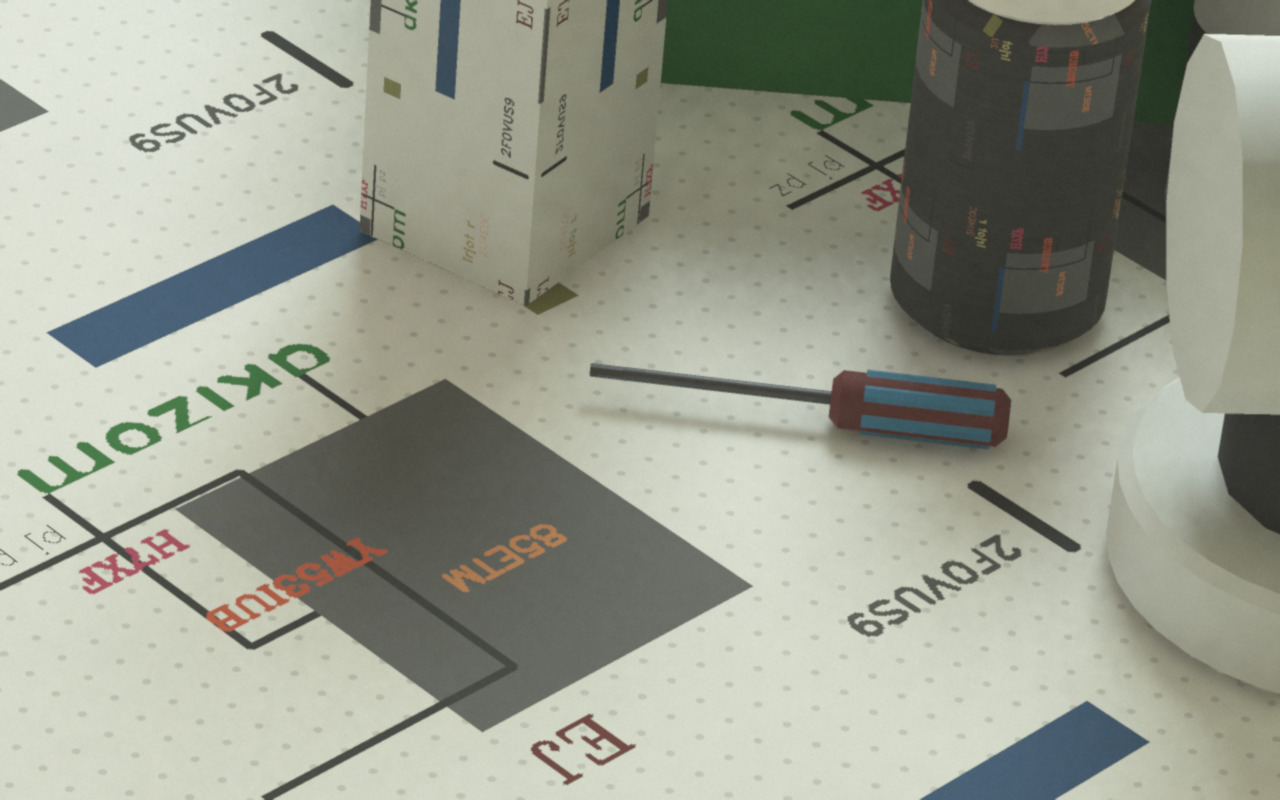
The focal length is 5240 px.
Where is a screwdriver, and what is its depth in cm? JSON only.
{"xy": [872, 402], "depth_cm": 157.7}
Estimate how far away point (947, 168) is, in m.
1.593
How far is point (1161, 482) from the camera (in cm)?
151.9
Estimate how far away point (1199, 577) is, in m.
1.489
